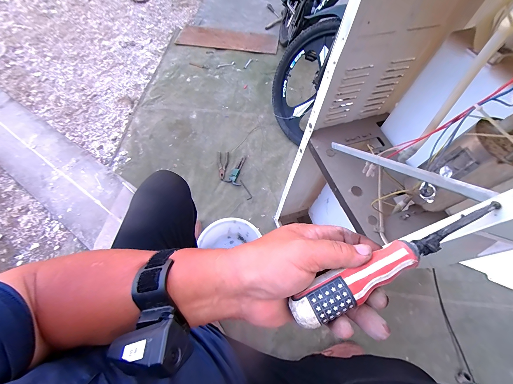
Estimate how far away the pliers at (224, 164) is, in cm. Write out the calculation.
Edge pixels: (225, 152), (225, 180)
True size across the view ≈ 14.5 cm
Size in the image = 180 − 152 = 28 px
Focal length ≈ 220 px
Distance from the camera = focal length × true size ÷ size in the image = 220 × 14.5 ÷ 28 = 113.9 cm
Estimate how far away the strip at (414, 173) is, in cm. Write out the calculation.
Edge pixels: (331, 147), (492, 197)
True size across the view ≈ 23.9 cm
Size in the image = √((492 − 331)² + (197 − 147)²) = 169 px
Distance from the camera = focal length × true size ÷ size in the image = 220 × 23.9 ÷ 169 = 31.1 cm
